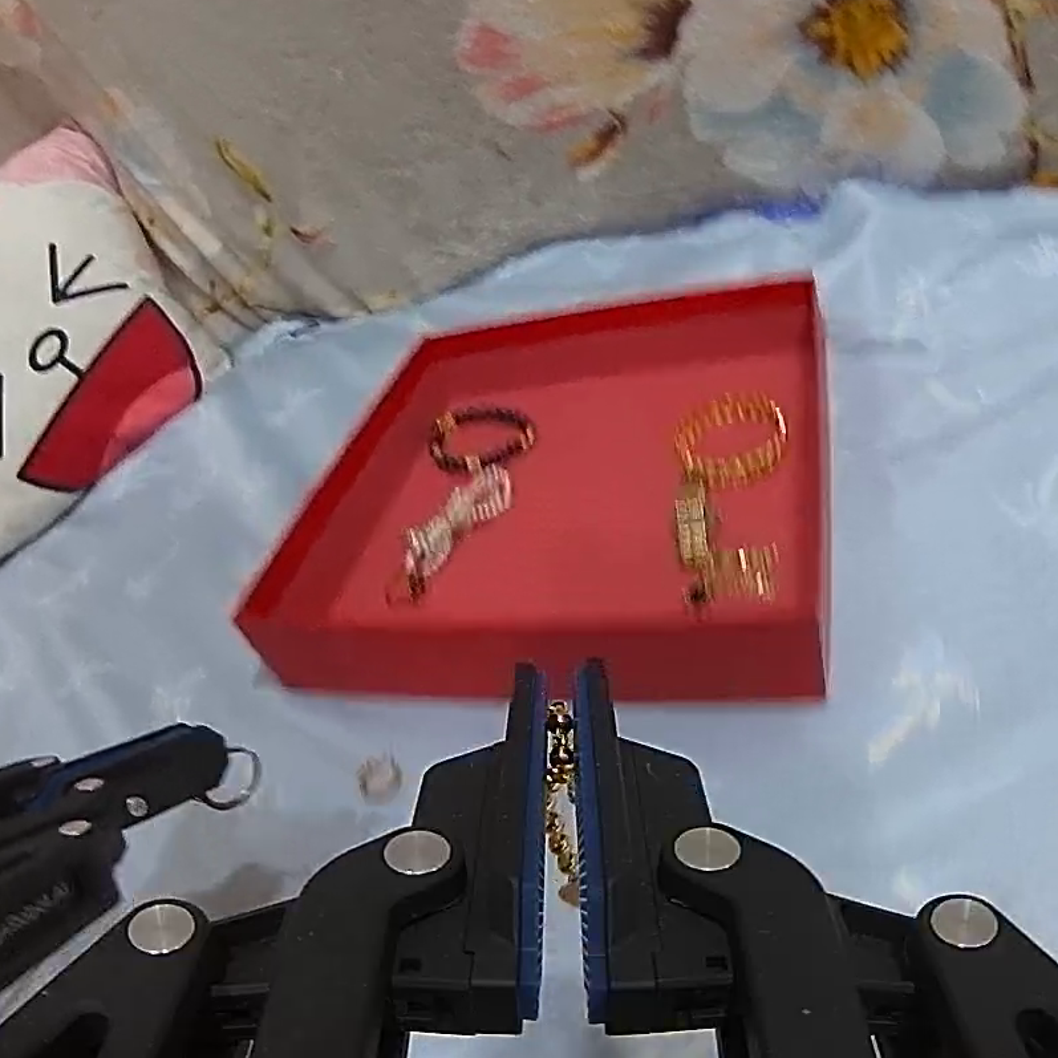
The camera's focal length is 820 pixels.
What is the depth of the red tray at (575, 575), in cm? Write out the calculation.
Real size ~ 24.8 cm
Edge pixels: (315, 489), (826, 489)
Size in pixels = 826 - 315 = 511 px
Distance = focal length * real size / size in pixels = 820 * 24.8 / 511 = 39.8 cm
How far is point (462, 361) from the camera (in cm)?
50.4
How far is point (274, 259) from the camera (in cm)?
67.2
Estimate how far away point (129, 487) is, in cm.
58.6
